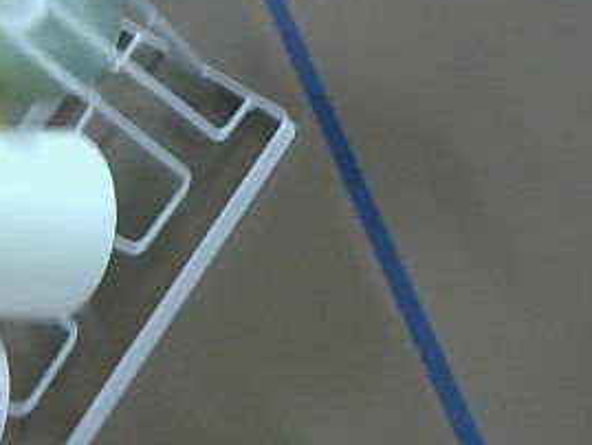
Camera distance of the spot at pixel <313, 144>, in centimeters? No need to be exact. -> Somewhere near 51 cm.
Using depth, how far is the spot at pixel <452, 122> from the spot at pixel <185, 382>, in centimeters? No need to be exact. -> I get 17 cm.
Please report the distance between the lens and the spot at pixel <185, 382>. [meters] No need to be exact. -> The spot at pixel <185, 382> sits about 0.49 m away.
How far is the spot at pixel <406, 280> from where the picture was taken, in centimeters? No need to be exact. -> The depth is 47 cm.
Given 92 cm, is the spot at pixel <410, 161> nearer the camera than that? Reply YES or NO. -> YES
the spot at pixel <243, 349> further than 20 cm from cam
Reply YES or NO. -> YES
